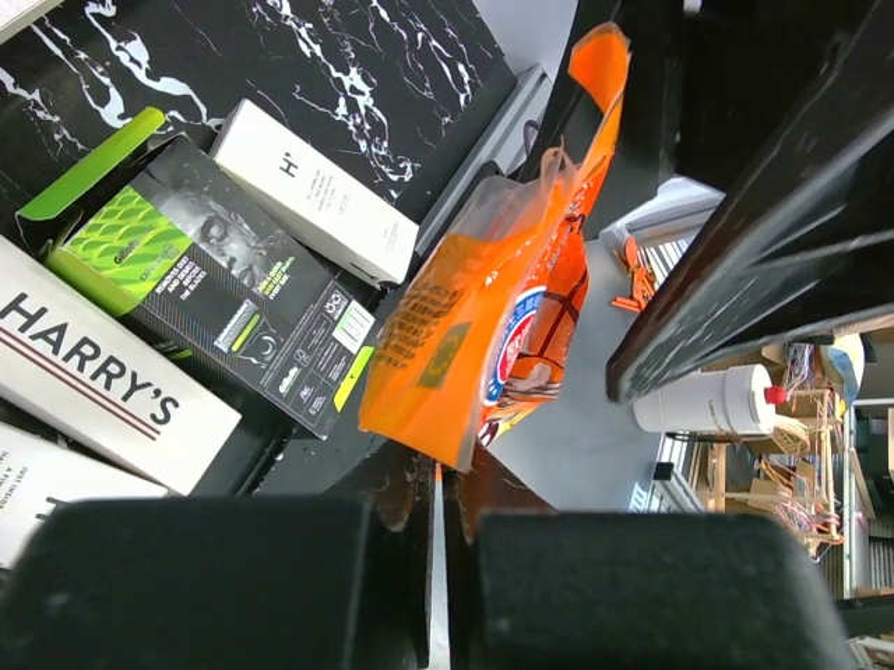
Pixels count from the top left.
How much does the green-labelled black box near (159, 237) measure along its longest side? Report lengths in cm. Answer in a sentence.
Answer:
At its longest, the green-labelled black box near (159, 237) measures roughly 19.8 centimeters.
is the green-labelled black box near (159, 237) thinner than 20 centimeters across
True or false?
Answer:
true
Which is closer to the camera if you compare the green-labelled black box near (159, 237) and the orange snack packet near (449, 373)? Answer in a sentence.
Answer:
Between the green-labelled black box near (159, 237) and the orange snack packet near (449, 373), the lens is nearest to the orange snack packet.
